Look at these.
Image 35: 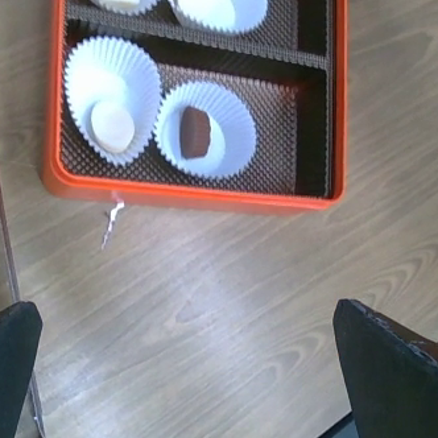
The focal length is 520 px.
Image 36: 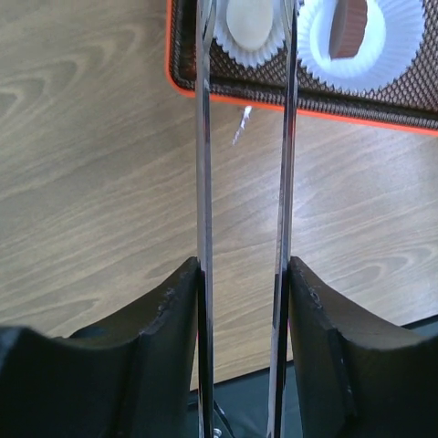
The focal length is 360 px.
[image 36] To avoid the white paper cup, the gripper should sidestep left.
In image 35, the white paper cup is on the left.
